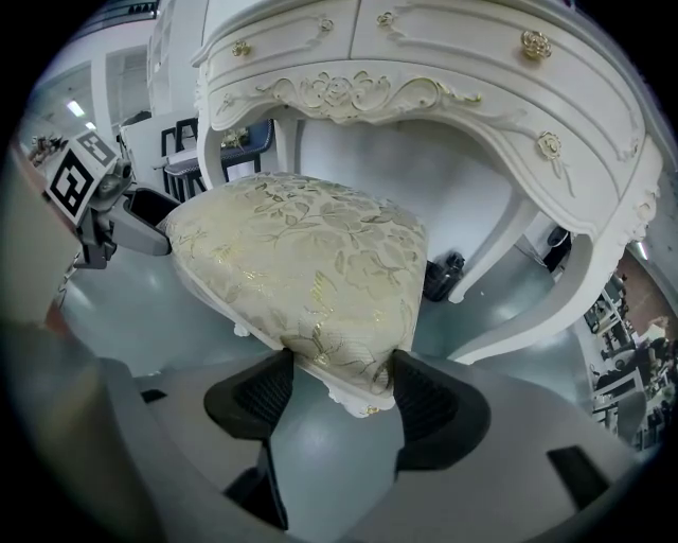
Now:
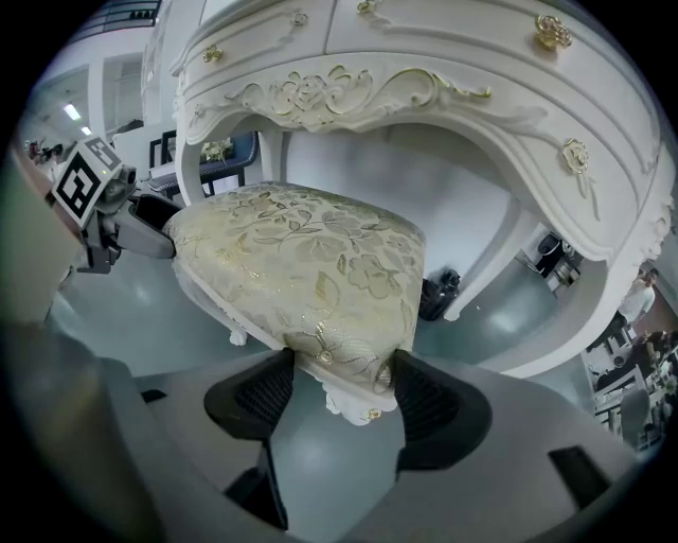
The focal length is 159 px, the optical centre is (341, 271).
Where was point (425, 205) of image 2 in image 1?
[433, 191]
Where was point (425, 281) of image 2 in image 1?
[431, 265]
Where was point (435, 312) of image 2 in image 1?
[440, 293]
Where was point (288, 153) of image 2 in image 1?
[302, 141]
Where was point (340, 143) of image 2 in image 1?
[354, 132]
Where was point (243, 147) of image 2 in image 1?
[258, 135]
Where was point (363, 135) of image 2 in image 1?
[378, 126]
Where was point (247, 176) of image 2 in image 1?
[263, 162]
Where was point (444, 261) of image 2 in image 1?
[449, 245]
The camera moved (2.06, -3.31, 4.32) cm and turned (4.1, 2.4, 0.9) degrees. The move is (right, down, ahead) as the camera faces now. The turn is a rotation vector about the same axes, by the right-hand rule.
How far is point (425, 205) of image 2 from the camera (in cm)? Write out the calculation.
In image 1: (433, 191)
Lens distortion: too large to triangulate
Depth by eye ≈ 48.3 cm
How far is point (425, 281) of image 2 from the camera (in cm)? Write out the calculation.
In image 1: (431, 265)
Lens distortion: small
Without the rotation = (431, 265) rotated by (-4.1, -2.4, -0.9) degrees = (422, 275)
Parallax in y = 275 - 281 = -6 px, too small to triangulate
Depth by eye ≈ 63.9 cm
